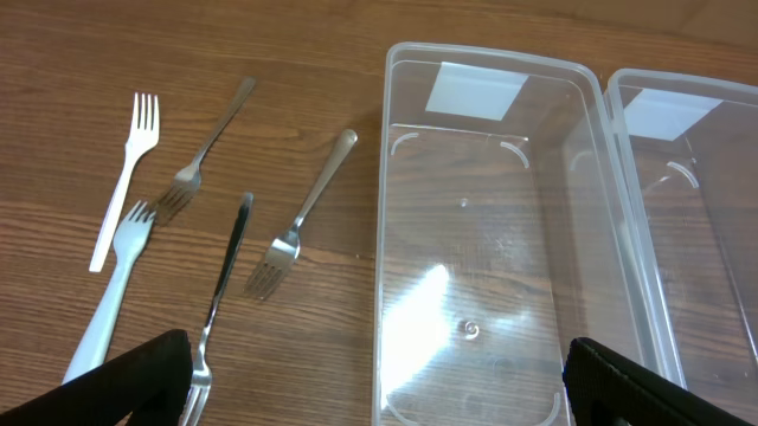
The forward offset of the slim white plastic handle near (x=130, y=160) from the gripper's fingertips along the gripper's pointing direction is 26.8 cm.
The approach depth from the fingertips to the white plastic fork near (x=146, y=114) is about 31.0 cm.
The left/right gap between the gripper fingers and the white plastic fork near (x=146, y=114) measures 23.1 cm left.
The slim white plastic handle near (x=130, y=160) lies to the gripper's left.
